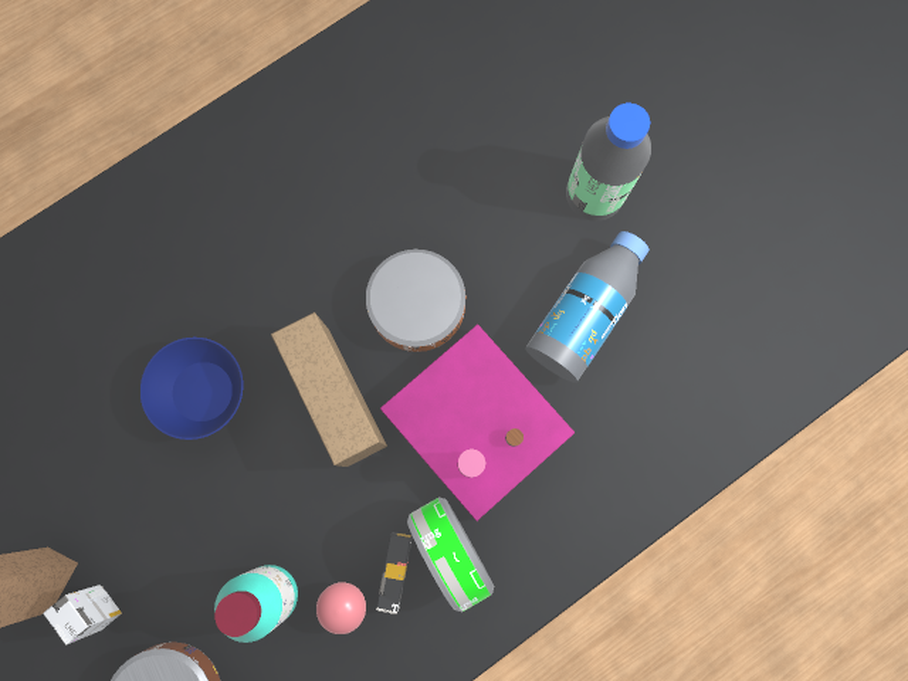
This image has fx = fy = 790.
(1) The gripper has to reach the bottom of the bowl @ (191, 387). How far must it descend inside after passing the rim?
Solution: 1.1 inches
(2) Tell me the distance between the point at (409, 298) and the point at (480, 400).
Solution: 4.1 inches
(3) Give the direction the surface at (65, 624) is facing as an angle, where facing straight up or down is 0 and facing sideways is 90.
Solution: 0°
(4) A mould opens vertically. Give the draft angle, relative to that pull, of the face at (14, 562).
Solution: 0°
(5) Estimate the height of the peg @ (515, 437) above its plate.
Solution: 0.6 inches
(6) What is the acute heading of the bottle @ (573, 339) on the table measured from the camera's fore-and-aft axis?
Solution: 35°
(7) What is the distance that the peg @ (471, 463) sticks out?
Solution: 1.9 inches
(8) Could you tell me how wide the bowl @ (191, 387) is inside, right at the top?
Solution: 3.3 inches
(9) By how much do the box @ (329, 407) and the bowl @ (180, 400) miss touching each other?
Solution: 1.6 inches
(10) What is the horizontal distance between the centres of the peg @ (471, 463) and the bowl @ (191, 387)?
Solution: 9.5 inches
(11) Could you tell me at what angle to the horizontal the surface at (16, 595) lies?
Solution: 90°
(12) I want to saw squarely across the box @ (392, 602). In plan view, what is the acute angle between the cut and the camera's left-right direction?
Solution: 11°
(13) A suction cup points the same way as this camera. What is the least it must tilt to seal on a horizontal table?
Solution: 10°
